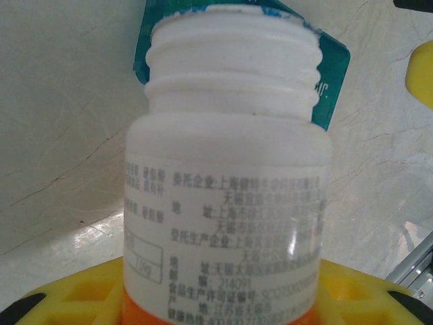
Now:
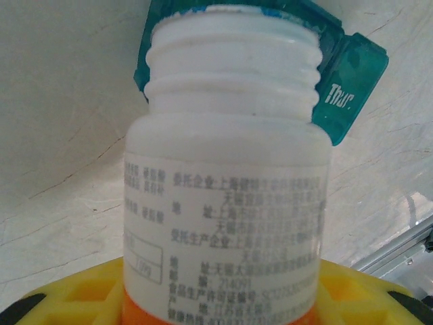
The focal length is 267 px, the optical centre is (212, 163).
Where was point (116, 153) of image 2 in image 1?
[105, 154]
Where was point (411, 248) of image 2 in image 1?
[417, 279]
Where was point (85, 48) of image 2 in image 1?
[77, 46]
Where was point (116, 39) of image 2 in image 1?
[105, 39]
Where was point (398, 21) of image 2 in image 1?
[346, 37]
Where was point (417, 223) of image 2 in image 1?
[415, 247]
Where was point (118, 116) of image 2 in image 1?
[106, 114]
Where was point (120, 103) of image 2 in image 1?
[109, 101]
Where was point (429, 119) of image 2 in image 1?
[396, 129]
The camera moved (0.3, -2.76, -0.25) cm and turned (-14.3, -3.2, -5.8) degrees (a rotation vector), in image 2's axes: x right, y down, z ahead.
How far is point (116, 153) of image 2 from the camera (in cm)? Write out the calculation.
Match in image 1: (105, 154)
Lens distortion: small
With the camera's turn undone = (105, 154) rotated by (14.3, 3.2, 5.8) degrees = (122, 76)
Shift in y = 76 - 153 = -77 px
Pixels from centre = 76 - 163 = -87 px
Depth = (focal length · move down - pixels from centre · move ahead) / shift = (267 · (-2.76) - (-87) · (-0.25)) / (-77) = (-736.92 - 21.75) / (-77) = -758.67 / (-77) = 9.9 cm
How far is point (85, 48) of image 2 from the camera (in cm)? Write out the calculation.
Match in image 1: (77, 46)
Lens distortion: small
With the camera's turn undone = (77, 46) rotated by (14.3, 3.2, 5.8) degrees = (92, -56)
Shift in y = -56 - 48 = -104 px
Pixels from centre = -56 - 163 = -219 px
Depth = (focal length · move down - pixels from centre · move ahead) / shift = (267 · (-2.76) - (-219) · (-0.25)) / (-104) = (-736.92 - 54.75) / (-104) = -791.67 / (-104) = 7.6 cm
